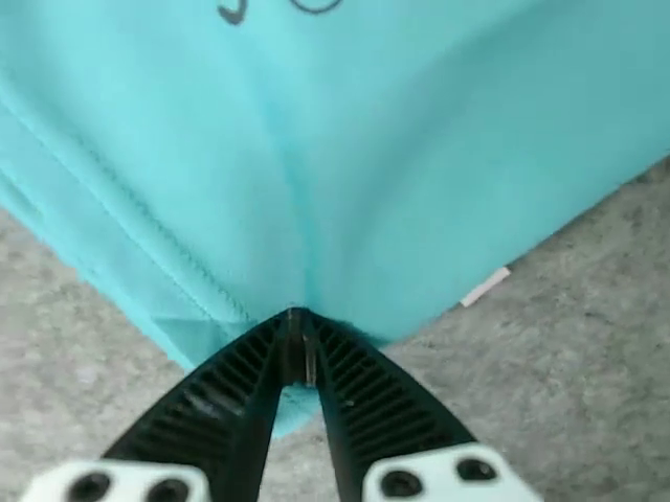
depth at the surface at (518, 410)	0.14 m
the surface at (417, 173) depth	0.12 m
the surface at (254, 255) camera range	0.13 m
